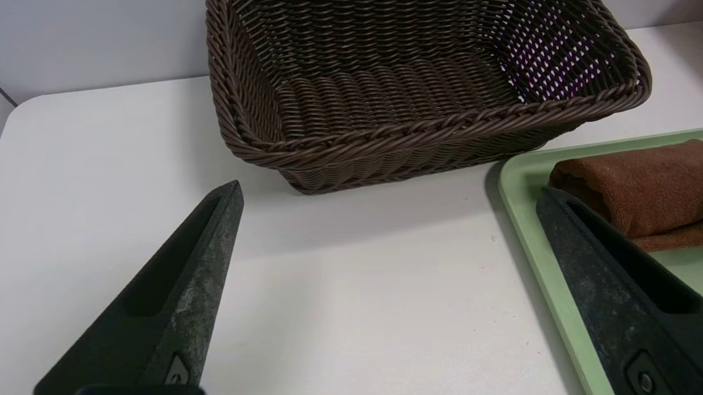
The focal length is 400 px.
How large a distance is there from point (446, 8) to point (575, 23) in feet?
0.378

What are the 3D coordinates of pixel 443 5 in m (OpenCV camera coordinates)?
(0.086, -0.180, 0.374)

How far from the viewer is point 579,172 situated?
0.289m

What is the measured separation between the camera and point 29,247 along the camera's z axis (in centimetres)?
30.8

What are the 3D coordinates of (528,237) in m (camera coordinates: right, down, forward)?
(0.138, 0.031, 0.305)

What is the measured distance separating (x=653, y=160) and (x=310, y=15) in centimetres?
29.5

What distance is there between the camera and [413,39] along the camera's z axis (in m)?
0.392

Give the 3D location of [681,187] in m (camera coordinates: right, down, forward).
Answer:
(0.224, -0.007, 0.264)

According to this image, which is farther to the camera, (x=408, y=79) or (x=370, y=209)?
(x=408, y=79)

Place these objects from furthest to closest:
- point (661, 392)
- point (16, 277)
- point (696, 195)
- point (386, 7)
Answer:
point (386, 7) > point (16, 277) > point (696, 195) > point (661, 392)

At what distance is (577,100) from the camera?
0.256 meters

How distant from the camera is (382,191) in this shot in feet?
1.098

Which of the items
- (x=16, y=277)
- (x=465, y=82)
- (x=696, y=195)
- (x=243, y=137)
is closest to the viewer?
(x=243, y=137)

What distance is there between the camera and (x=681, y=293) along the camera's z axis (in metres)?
0.076

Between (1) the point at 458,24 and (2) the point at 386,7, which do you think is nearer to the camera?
(2) the point at 386,7

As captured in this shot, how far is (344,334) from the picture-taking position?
270 mm

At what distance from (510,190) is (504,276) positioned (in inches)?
2.94

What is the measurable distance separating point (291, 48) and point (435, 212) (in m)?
0.202

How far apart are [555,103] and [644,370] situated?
0.215 m

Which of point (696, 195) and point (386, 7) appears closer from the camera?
point (696, 195)

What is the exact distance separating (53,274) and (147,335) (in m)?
0.295

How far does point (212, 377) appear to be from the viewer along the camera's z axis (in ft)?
0.839

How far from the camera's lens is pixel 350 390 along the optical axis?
251 millimetres
